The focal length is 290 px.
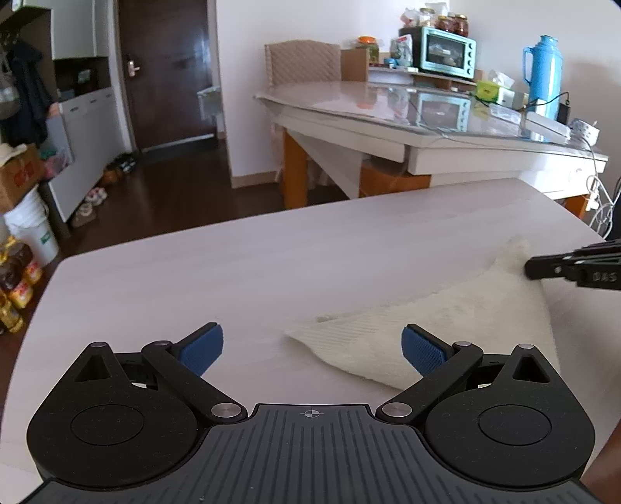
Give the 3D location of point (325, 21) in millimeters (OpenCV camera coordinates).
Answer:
(87, -1378, 1295)

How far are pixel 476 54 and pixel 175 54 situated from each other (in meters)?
2.784

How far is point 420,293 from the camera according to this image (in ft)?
0.769

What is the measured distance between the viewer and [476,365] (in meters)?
0.080

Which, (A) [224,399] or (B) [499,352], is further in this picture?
(B) [499,352]

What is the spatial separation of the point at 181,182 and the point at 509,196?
212.8 centimetres

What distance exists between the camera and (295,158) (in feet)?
3.207

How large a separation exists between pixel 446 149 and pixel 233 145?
159.0cm

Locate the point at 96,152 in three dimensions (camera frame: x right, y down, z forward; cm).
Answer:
(-183.9, -88.5, 187.1)

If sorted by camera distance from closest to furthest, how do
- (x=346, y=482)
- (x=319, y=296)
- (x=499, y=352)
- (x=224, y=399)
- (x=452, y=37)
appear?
(x=346, y=482) → (x=224, y=399) → (x=499, y=352) → (x=319, y=296) → (x=452, y=37)

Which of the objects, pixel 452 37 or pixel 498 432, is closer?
pixel 498 432

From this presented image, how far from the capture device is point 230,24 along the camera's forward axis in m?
1.196

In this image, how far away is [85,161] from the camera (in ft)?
5.539

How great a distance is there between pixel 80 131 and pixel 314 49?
1.839m

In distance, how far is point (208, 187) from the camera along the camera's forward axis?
1.908 m

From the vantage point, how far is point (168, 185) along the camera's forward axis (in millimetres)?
1971

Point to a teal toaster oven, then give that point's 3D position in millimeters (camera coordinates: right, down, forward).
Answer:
(446, 52), at (835, -1249, 1314)

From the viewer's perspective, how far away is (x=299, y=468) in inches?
1.73
